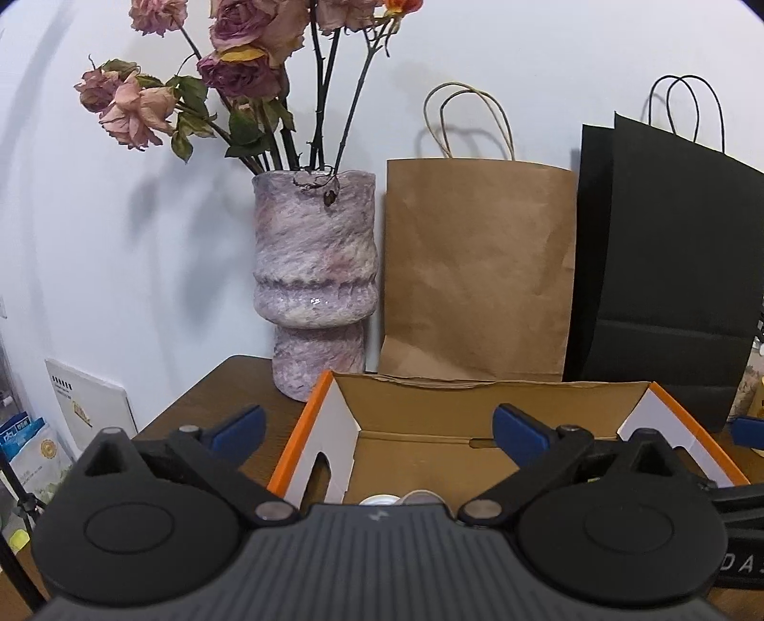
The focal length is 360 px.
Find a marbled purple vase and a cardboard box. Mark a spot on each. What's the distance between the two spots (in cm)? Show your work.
Marbled purple vase: at (316, 263), depth: about 31.1 cm
Cardboard box: at (386, 434), depth: about 32.2 cm
Offset across the image: about 16.9 cm
Depth offset = 32.2 - 31.1 = 1.1 cm
Distance = sqrt(offset across the image^2 + depth offset^2) = sqrt(16.9^2 + 1.1^2) = 16.9 cm
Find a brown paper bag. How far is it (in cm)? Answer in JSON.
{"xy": [481, 236], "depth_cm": 33.8}
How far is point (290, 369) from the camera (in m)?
0.37
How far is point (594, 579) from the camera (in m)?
0.04
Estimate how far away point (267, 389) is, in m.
0.40
